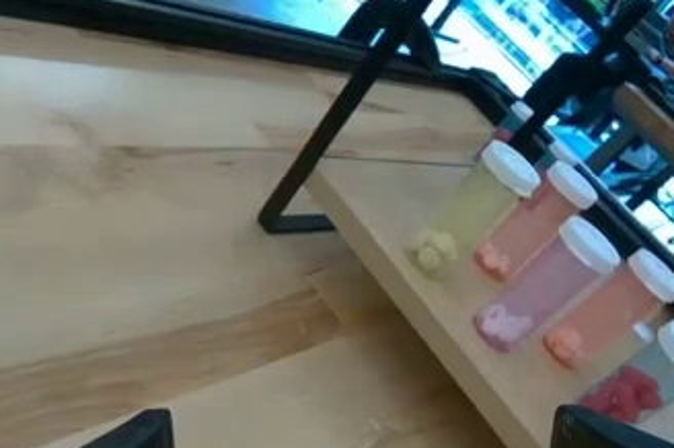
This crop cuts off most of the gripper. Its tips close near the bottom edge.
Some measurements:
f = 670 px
In the photo, the pink bottle at pixel [564, 272] is found to the right of the gripper.
Along the gripper's pointing direction, the pink bottle at pixel [564, 272] lies ahead of the fingertips by 7 inches.
